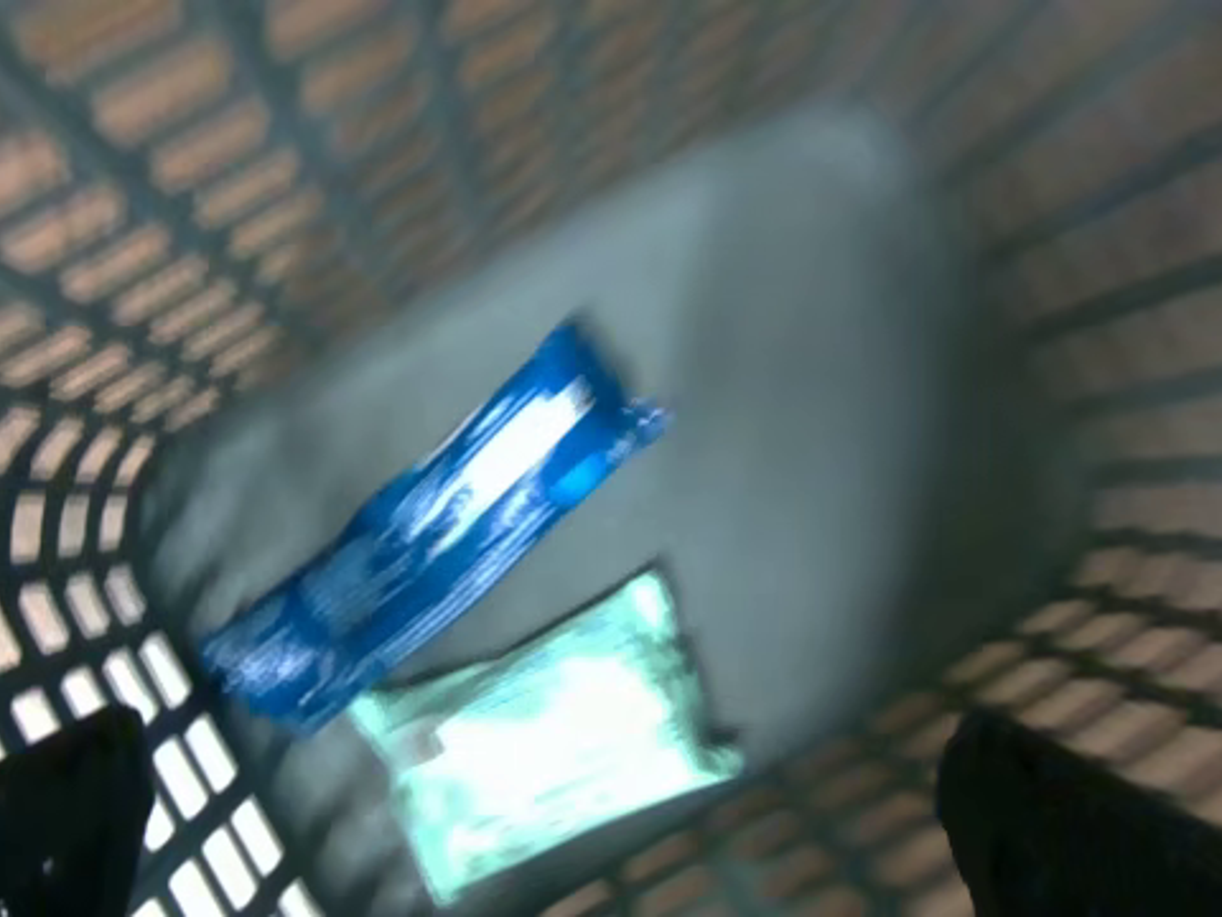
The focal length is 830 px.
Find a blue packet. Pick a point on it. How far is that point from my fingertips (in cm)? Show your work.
Where the fingertips would meet: pixel (533, 752), depth ≈ 9.5 cm
Blue packet: pixel (459, 518), depth ≈ 31.5 cm
Ahead = object depth - fingertip depth = 31.5 - 9.5 = 22.0 cm
Right of the fingertips ≈ -3.0 cm
Down from the fingertips ≈ -1.2 cm
Straight-line distance = √(ahead² + right² + down²) = √(22.0² + (-3.0)² + (-1.2)²) = 22.2 cm
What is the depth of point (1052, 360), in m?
0.324
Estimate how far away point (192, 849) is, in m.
0.271
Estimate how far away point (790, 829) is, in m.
0.288
